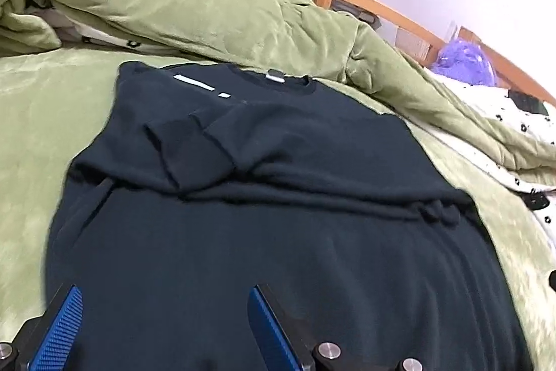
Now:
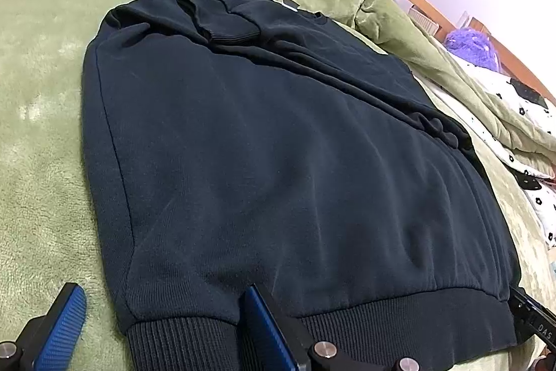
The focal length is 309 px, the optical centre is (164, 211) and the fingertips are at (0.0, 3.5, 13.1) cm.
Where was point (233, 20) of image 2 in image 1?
[203, 154]
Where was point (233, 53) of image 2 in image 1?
[207, 200]
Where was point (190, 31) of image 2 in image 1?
[156, 182]
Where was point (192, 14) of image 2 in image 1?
[160, 152]
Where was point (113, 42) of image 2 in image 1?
[73, 226]
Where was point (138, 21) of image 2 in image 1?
[101, 178]
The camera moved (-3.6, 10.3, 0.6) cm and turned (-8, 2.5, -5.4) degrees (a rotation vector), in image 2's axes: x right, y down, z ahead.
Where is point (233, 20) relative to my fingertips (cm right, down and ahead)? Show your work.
Same point in image 1: (203, 154)
Lens distortion: too large to triangulate
Depth by eye ~ 25.9 cm
Right of the camera ~ 6.8 cm
Down from the camera ~ -18.9 cm
Offset = (right, down, depth) - fingertips = (6.8, -18.9, 25.9) - (0.0, 3.5, 13.1) = (6.8, -22.4, 12.8) cm
Is that point where the fingertips would close? no
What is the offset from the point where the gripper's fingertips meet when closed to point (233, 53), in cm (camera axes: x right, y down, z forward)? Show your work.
Same point in image 1: (207, 200)
Lens distortion: too large to triangulate
Depth by eye ~ 25.4 cm
Right of the camera ~ 6.3 cm
Down from the camera ~ -14.5 cm
Offset = (right, down, depth) - fingertips = (6.3, -14.5, 25.4) - (0.0, 3.5, 13.1) = (6.3, -18.0, 12.3) cm
Is that point where the fingertips would close? no
